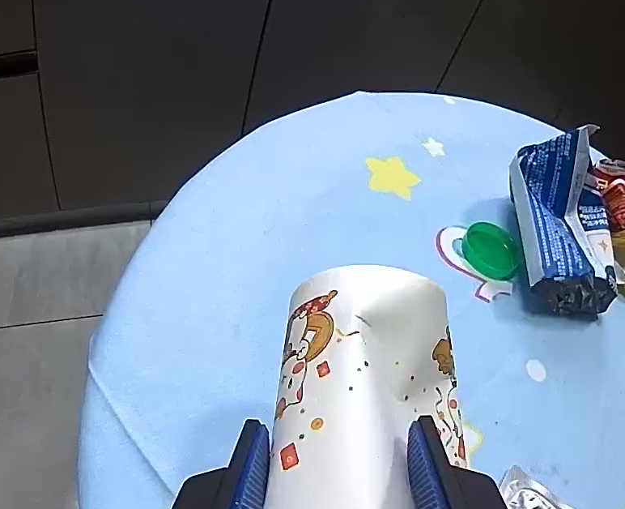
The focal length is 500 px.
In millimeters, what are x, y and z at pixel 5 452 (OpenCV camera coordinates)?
(-494, 293, 632)

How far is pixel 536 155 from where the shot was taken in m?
0.283

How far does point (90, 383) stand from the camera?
188mm

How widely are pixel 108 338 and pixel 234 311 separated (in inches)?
2.32

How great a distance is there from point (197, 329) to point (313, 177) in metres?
0.122

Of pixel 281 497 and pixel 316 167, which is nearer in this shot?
pixel 281 497

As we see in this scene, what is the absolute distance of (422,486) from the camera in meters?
0.092

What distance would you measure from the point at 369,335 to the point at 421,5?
0.734 m

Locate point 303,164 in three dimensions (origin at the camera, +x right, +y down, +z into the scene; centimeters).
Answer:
(-0.6, -5.4, 29.8)

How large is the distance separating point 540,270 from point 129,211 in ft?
2.729

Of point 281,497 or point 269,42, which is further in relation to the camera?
point 269,42

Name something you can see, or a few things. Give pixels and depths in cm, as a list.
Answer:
- blue tablecloth [208,258]: 24.0 cm
- dented paper cup [366,388]: 11.7 cm

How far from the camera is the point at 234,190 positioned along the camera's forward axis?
27.1cm

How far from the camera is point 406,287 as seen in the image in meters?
0.141

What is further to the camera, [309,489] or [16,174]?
[16,174]

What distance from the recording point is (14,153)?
0.720 meters

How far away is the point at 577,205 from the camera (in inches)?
11.11

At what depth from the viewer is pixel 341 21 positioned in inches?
27.85
